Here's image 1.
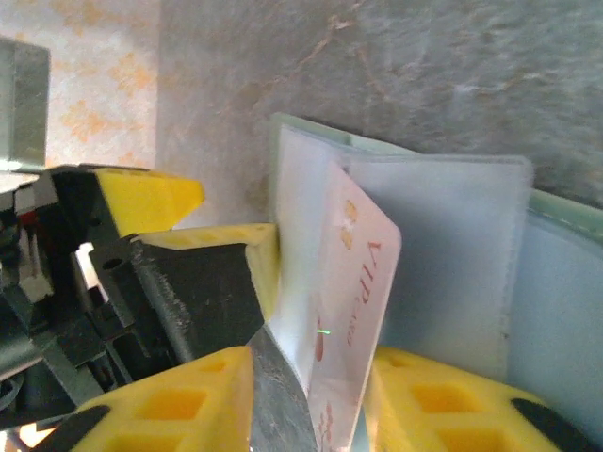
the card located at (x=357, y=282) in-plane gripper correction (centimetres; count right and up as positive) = [1.2, 2.1]
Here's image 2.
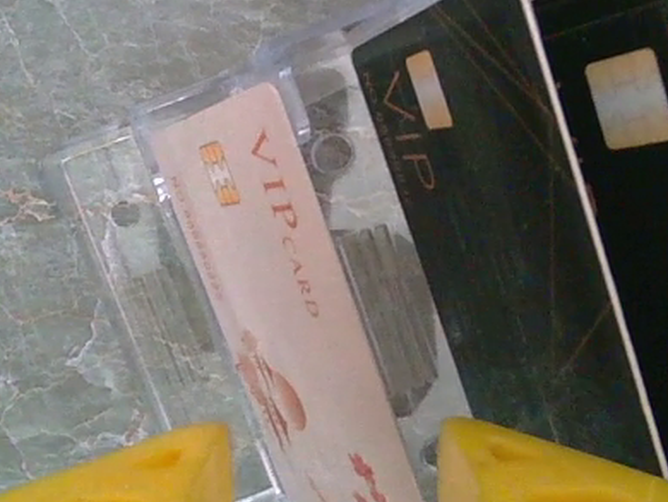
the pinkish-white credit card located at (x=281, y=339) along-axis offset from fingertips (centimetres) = 2.8
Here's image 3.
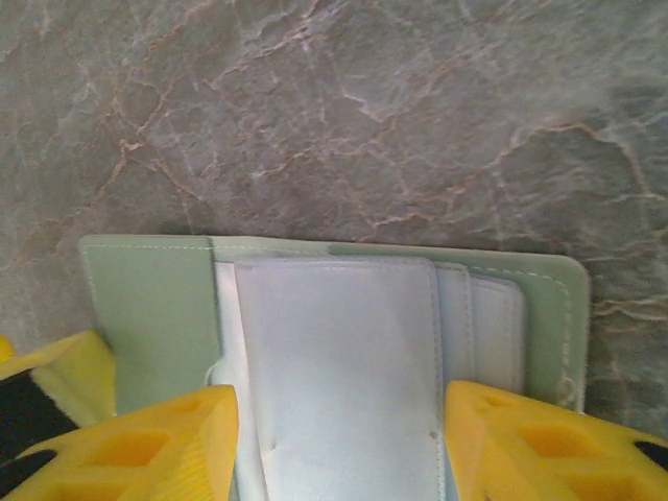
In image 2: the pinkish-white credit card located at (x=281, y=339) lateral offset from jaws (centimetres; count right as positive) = -0.9
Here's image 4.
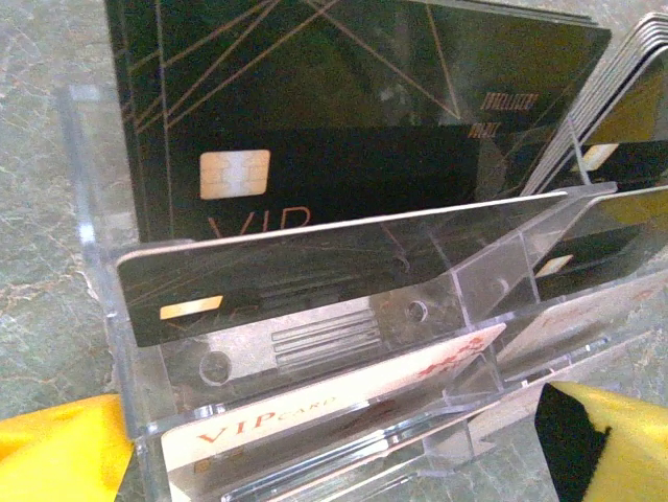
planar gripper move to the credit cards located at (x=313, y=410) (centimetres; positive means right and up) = [-0.5, -0.6]
